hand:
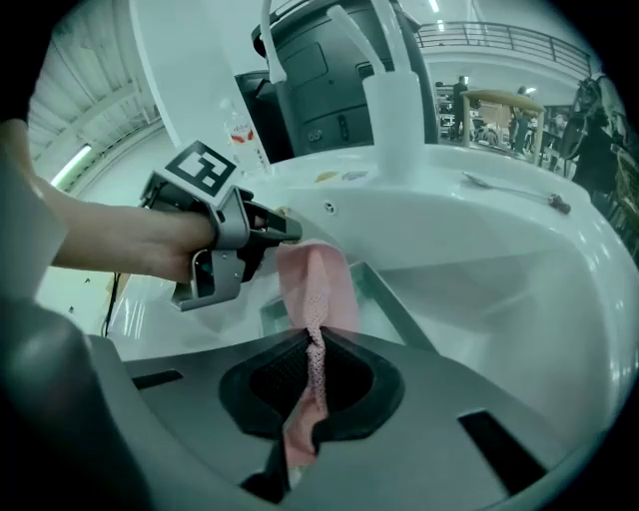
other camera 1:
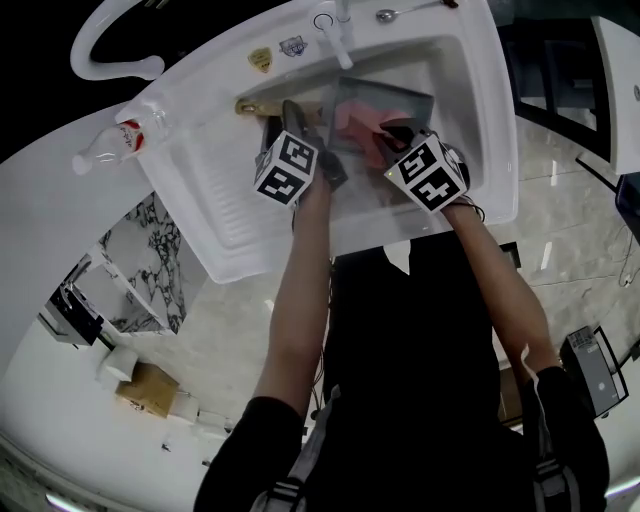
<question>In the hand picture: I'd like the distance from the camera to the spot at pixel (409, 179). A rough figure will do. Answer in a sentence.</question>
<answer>By my estimate, the spot at pixel (409, 179) is 14 cm from the camera.</answer>
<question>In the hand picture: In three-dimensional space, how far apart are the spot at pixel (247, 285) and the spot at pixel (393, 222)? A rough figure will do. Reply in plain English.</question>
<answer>Straight-line distance, the spot at pixel (247, 285) to the spot at pixel (393, 222): 25 cm.</answer>
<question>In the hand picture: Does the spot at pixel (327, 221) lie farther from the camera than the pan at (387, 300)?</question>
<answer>Yep</answer>
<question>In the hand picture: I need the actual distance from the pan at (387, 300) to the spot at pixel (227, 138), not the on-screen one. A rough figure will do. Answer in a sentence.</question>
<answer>A straight line from the pan at (387, 300) to the spot at pixel (227, 138) would be 45 cm long.</answer>
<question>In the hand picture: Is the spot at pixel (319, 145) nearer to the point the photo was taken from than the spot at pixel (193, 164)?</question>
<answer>Nope</answer>
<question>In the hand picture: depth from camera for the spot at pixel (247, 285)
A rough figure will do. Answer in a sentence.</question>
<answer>In camera coordinates, the spot at pixel (247, 285) has a depth of 25 cm.</answer>
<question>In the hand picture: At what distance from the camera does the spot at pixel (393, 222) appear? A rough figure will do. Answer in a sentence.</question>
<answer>From the lens, the spot at pixel (393, 222) is about 16 cm away.</answer>
